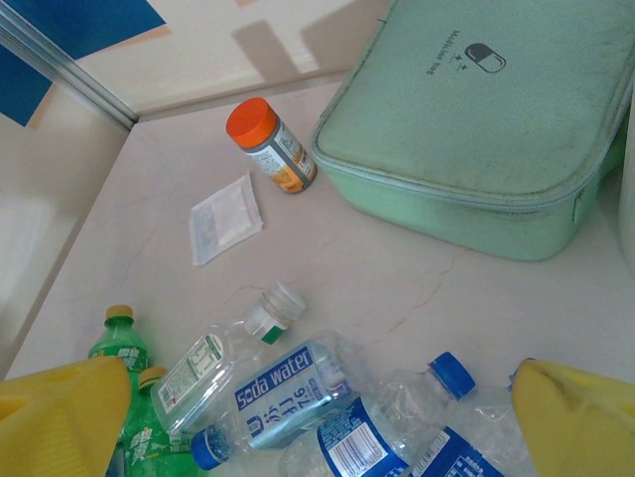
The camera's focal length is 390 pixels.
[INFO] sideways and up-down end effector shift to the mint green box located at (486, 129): Right: 11.8 centimeters / up: 1.8 centimeters.
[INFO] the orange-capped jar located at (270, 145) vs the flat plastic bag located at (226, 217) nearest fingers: The orange-capped jar.
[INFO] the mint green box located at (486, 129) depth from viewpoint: 27.5 centimeters.
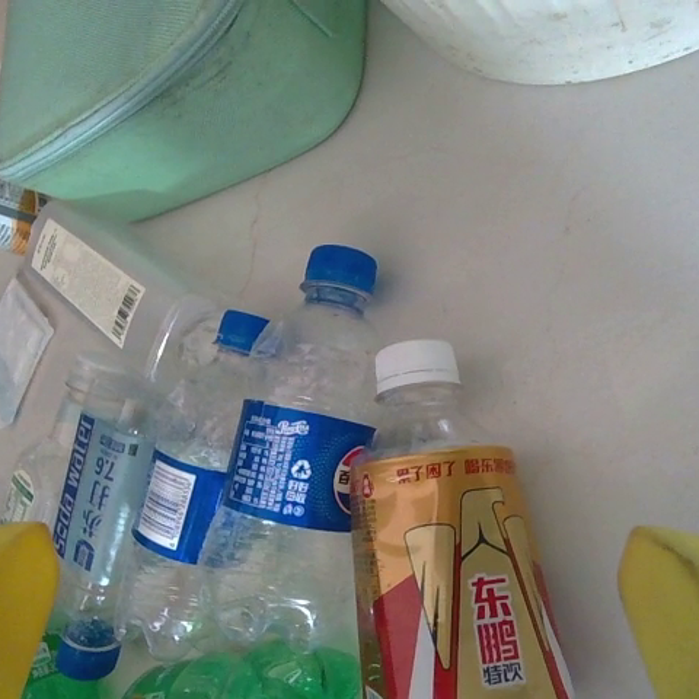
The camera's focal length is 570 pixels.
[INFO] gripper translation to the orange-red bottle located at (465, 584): Right: 3.7 centimeters / down: 6.1 centimeters / forward: 4.7 centimeters.
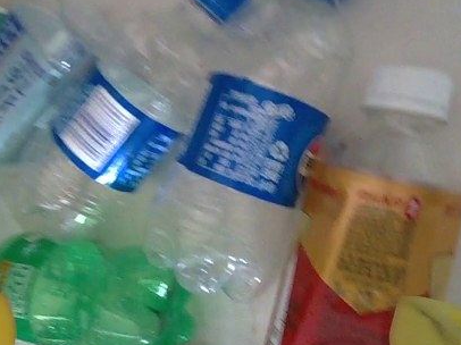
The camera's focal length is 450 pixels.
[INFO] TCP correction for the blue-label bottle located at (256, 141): Right: 2.0 centimeters / up: 0.1 centimeters.
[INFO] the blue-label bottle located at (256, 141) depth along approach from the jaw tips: 8.6 centimeters.
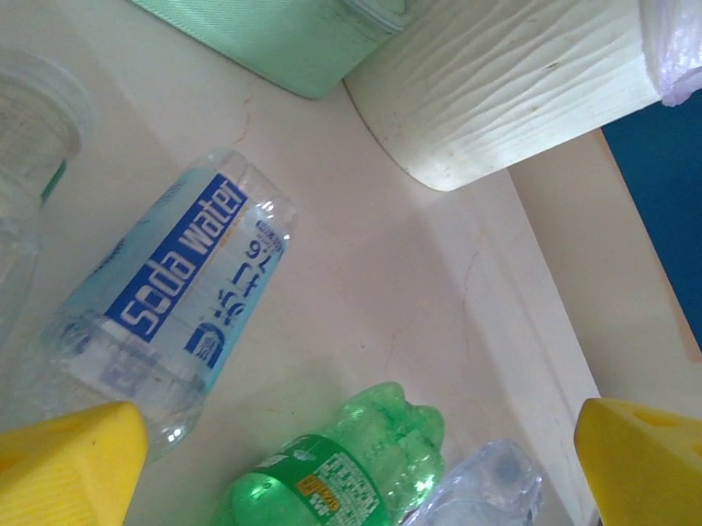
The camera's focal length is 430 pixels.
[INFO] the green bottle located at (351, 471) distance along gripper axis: 5.1 centimeters.
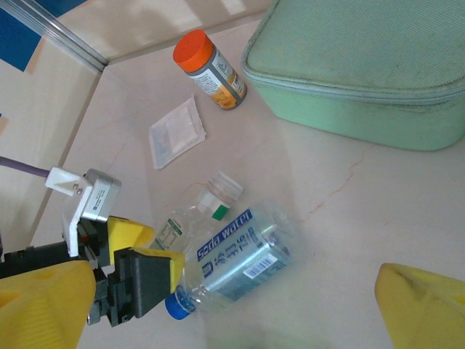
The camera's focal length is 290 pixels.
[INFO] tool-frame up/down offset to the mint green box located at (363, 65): Up: 4.7 centimeters.
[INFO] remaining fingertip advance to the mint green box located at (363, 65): 18.2 centimeters.
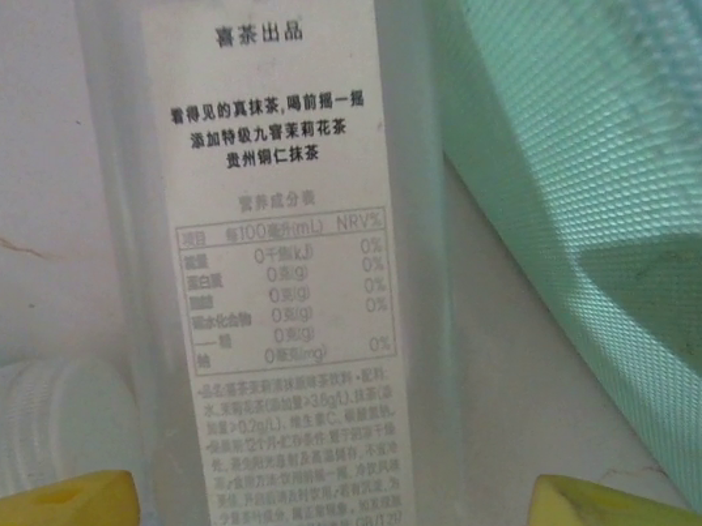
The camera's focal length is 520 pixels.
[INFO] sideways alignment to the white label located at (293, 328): Left: 0.6 centimeters.
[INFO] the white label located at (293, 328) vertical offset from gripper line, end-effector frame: Up: 3.6 centimeters.
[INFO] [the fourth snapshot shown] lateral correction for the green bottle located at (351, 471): Left: 0.2 centimeters.
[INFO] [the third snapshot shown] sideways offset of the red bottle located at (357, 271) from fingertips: Right: 5.4 centimeters.
